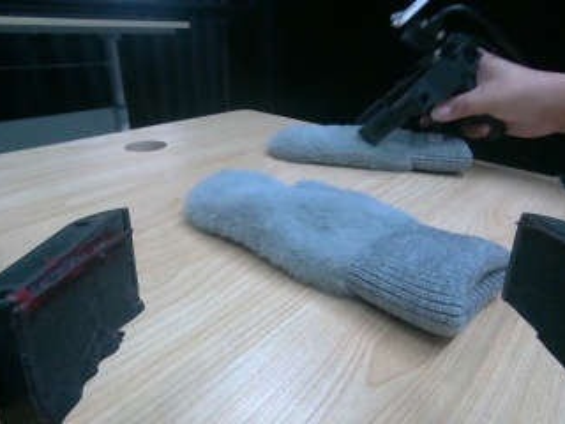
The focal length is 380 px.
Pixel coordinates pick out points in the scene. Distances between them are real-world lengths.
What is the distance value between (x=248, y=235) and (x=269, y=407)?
0.119 metres

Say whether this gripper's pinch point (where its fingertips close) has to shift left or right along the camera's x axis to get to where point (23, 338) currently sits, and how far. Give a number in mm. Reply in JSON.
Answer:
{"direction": "left", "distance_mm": 49}

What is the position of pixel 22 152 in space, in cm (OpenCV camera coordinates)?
(-30.4, -6.9, 44.6)

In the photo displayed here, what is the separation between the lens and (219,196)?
0.916 ft

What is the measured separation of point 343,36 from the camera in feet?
2.677

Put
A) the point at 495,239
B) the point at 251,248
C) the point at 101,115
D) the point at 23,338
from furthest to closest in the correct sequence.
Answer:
the point at 101,115 > the point at 495,239 > the point at 251,248 > the point at 23,338

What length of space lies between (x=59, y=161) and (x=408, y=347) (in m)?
0.407

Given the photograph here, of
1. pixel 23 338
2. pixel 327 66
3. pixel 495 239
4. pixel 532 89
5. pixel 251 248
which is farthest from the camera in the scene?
pixel 327 66

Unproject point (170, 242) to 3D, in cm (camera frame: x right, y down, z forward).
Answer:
(-7.9, 2.2, 27.1)

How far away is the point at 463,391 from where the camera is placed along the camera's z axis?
0.535 feet

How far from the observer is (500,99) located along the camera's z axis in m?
0.362

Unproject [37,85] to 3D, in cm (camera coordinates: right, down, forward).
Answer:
(-97.2, -50.2, 151.8)

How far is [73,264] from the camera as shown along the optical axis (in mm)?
71

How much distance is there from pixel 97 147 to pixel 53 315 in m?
0.457

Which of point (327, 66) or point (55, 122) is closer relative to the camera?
point (327, 66)

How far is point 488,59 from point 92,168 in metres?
0.418

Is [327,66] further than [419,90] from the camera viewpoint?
Yes

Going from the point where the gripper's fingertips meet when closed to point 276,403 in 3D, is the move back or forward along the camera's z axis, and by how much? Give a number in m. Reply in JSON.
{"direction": "forward", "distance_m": 0.043}

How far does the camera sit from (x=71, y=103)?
1.607 m

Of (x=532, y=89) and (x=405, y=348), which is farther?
(x=532, y=89)

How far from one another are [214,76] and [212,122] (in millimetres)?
1377

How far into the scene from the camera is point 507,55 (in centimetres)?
39.2

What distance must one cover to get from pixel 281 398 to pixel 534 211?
0.950 ft

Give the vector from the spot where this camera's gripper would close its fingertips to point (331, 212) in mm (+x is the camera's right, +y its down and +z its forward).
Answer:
(22, -7, 141)

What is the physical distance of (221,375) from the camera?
16.9cm

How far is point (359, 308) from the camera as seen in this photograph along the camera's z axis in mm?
212

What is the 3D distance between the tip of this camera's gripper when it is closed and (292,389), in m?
0.084
